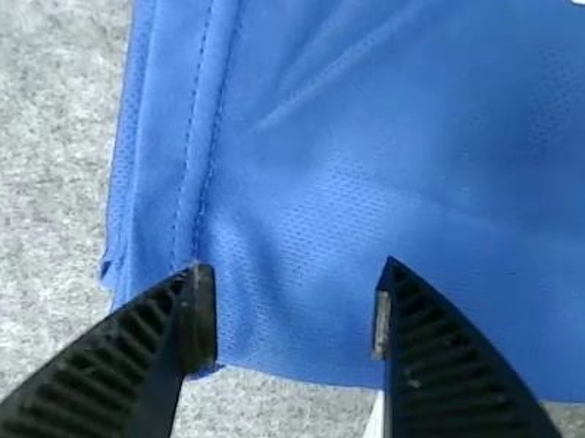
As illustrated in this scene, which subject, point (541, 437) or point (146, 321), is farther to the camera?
point (146, 321)

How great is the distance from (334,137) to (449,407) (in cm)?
7.1

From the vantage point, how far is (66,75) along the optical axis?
0.138m

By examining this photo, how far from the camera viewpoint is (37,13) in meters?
0.130

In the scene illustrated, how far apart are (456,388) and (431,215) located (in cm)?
6.9

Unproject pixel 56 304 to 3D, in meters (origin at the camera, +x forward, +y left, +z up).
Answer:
(0.168, 0.060, -0.022)

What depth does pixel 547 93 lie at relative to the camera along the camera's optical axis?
0.481 feet

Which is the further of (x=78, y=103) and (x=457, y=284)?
(x=457, y=284)

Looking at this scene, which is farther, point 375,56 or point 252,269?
point 252,269

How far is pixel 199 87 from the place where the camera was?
0.141m

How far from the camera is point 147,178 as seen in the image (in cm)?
14.8

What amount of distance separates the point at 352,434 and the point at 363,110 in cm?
10.1

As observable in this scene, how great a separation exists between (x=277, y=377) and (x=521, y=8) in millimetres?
108

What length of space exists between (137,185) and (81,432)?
0.073 metres

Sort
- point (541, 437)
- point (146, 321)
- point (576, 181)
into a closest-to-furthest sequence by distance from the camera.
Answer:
point (541, 437) < point (146, 321) < point (576, 181)

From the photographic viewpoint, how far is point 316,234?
161mm

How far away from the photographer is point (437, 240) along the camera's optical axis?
16.4cm

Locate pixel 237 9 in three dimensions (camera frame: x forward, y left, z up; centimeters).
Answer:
(13.4, 1.1, 4.3)

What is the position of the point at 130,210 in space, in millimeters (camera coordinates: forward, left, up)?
(153, 38, 2)

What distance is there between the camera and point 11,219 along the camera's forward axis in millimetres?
154

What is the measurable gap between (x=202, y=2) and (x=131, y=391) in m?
0.078

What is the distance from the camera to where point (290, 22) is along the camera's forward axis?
0.446 feet

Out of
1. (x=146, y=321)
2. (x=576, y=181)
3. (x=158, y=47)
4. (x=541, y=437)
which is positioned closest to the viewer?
(x=541, y=437)
